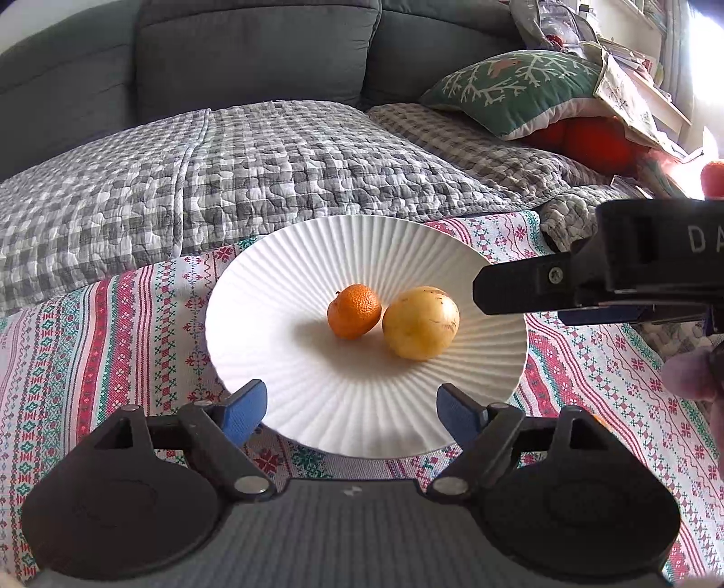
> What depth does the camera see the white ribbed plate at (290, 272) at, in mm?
256 mm
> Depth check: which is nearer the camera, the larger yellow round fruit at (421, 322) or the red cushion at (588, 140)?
the larger yellow round fruit
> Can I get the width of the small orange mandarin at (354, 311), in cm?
3.8 cm
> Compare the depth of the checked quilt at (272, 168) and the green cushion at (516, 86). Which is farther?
the green cushion
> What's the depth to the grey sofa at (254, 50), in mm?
555 mm
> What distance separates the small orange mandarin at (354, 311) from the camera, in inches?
8.6 in
